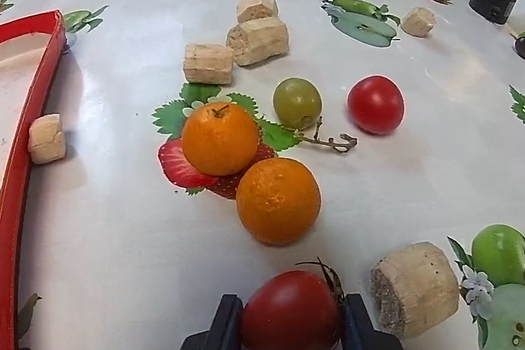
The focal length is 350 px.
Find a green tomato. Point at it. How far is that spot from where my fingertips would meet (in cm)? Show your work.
Where the fingertips would meet: pixel (289, 306), depth ≈ 13.1 cm
Green tomato: pixel (296, 100), depth ≈ 17.5 cm
Ahead = object depth - fingertip depth = 17.5 - 13.1 = 4.4 cm
Right of the fingertips ≈ 0.4 cm
Down from the fingertips ≈ -9.3 cm
Distance = √(ahead² + right² + down²) = √(4.4² + 0.4² + (-9.3)²) = 10.3 cm
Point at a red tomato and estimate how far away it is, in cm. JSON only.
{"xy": [373, 102], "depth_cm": 17.9}
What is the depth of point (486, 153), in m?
0.207
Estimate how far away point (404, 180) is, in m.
0.182
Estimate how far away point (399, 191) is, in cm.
17.8
